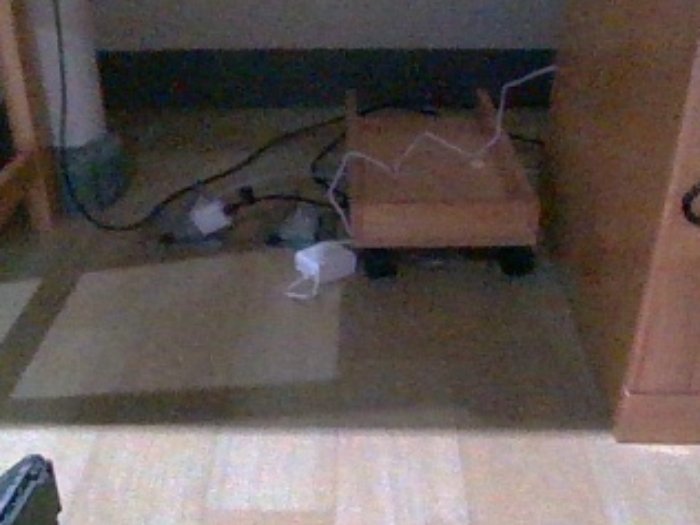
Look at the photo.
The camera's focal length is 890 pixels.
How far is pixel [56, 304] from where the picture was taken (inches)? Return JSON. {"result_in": 45.8}
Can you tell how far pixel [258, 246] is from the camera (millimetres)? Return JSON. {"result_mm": 1320}
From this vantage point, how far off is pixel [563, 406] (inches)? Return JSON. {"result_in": 38.8}
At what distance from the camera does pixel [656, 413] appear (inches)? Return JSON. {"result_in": 35.3}
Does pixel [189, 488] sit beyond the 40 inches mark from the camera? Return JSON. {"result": false}
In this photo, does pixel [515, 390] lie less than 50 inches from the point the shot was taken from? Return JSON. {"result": true}
